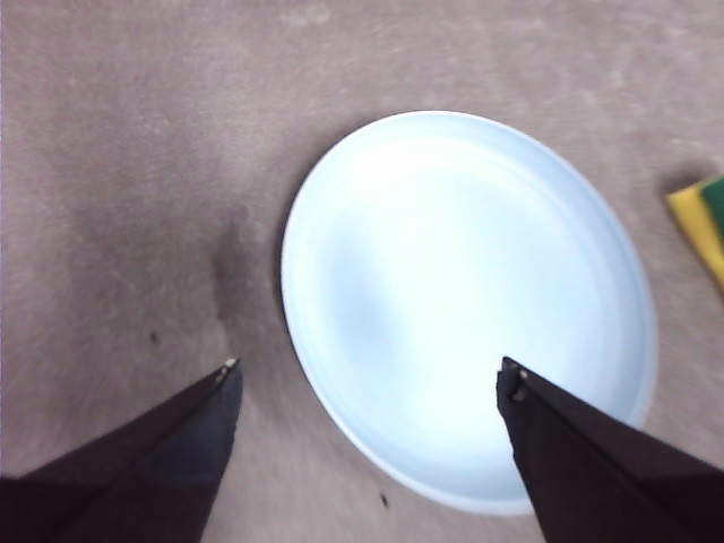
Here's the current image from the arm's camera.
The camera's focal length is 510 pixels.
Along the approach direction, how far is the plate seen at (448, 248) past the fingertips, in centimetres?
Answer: 16.0 cm
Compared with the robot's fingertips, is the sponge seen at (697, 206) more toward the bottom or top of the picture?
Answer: top
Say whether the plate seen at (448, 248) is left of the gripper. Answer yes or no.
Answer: no
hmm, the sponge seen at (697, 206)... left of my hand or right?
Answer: right
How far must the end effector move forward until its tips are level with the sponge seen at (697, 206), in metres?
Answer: 0.223 m
